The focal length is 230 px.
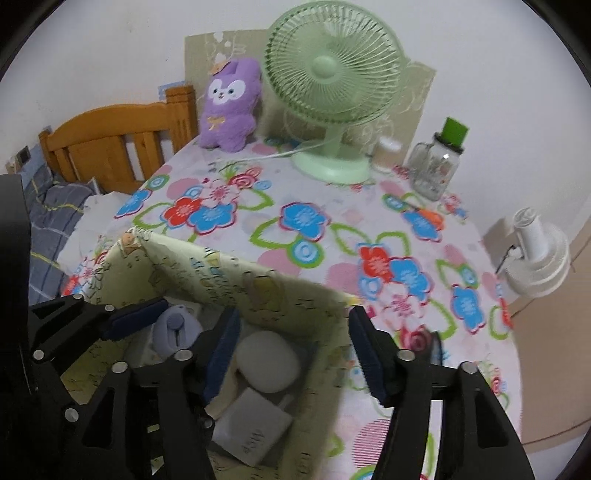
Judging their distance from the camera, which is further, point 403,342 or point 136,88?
point 136,88

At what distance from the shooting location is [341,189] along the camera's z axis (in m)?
0.404

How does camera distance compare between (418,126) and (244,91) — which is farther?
(418,126)

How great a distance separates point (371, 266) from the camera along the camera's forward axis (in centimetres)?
29.5

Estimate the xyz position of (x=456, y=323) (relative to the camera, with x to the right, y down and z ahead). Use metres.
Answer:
(0.225, 0.098, 0.246)

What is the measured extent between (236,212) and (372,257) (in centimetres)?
20.9

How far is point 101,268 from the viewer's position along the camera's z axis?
0.135 m

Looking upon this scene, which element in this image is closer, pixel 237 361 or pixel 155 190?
pixel 237 361

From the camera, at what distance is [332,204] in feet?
1.223

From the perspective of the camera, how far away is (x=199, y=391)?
0.203ft

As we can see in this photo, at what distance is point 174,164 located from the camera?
414 millimetres

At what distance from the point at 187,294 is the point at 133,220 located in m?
0.206

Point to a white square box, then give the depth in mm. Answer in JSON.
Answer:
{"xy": [254, 432], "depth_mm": 131}

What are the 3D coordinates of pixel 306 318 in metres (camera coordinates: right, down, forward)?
(0.010, 0.051, 0.172)

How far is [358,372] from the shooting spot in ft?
0.671

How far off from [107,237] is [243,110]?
1.192 ft

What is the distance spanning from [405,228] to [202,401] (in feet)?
1.253

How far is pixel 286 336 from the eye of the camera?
0.202 metres
